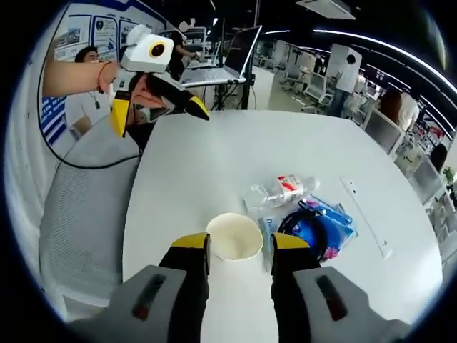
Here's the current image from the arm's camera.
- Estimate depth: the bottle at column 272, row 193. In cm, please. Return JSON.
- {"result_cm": 28}
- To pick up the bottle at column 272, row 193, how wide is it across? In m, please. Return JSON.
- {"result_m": 0.05}
